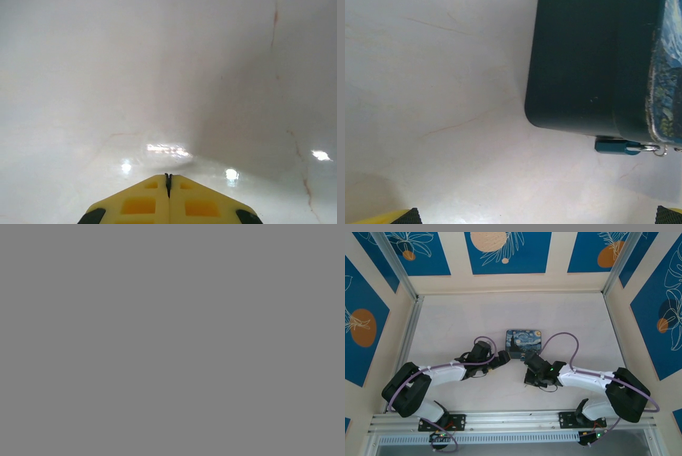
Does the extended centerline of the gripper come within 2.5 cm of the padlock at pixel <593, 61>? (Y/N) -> N
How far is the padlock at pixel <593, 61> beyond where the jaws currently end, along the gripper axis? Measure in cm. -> 3.4 cm
